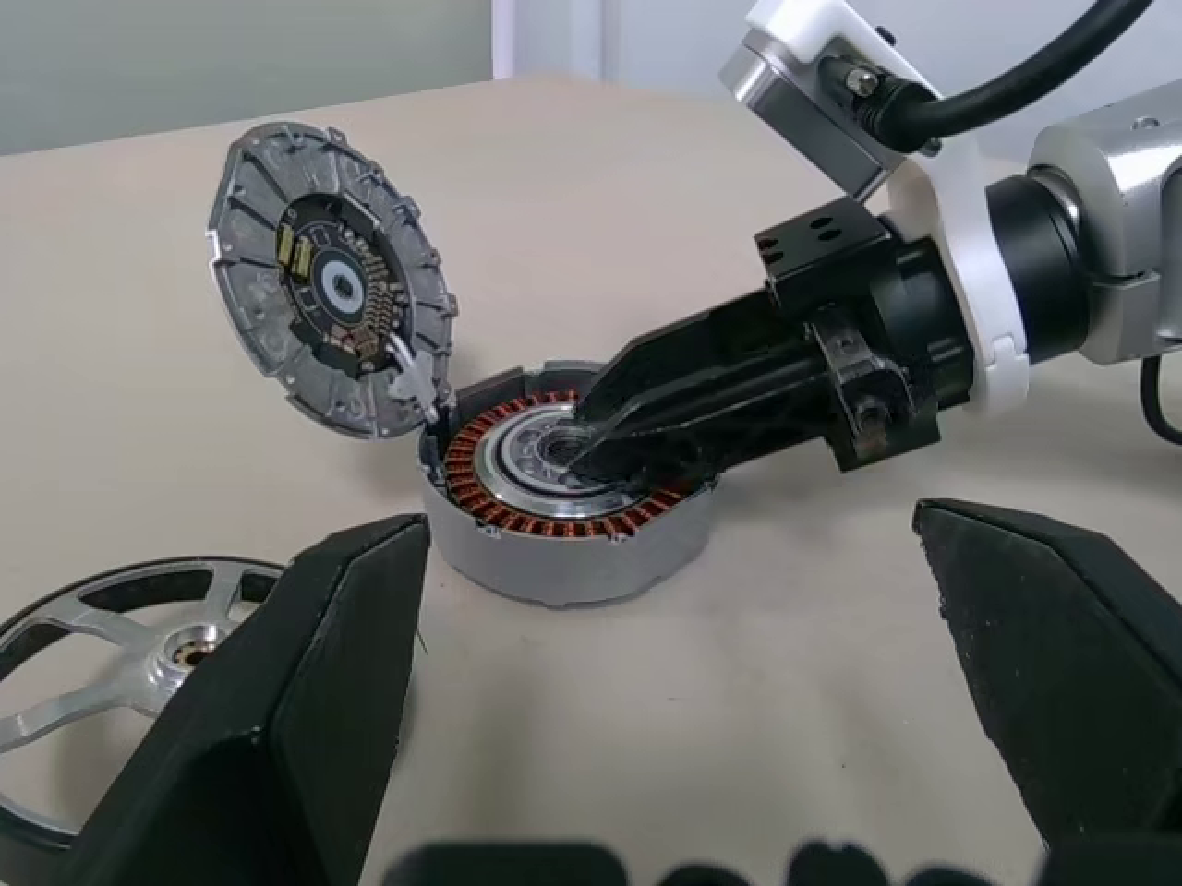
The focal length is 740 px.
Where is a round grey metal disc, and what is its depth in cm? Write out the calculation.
Pixel: (281, 165)
Edge pixels: (263, 126), (398, 432)
Span in the image = √((398 - 263)² + (432 - 126)²) = 334 px
True span ≈ 8.0 cm
Distance = focal length × true span / span in the image = 740 × 8.0 / 334 = 17.7 cm
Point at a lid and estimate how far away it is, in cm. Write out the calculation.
Pixel: (325, 266)
Edge pixels: (269, 124), (393, 434)
Span in the image = √((393 - 269)² + (434 - 124)²) = 334 px
True span ≈ 8.0 cm
Distance = focal length × true span / span in the image = 740 × 8.0 / 334 = 17.7 cm
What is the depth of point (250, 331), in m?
0.16
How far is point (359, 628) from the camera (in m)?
0.08
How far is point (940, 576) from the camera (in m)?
0.10
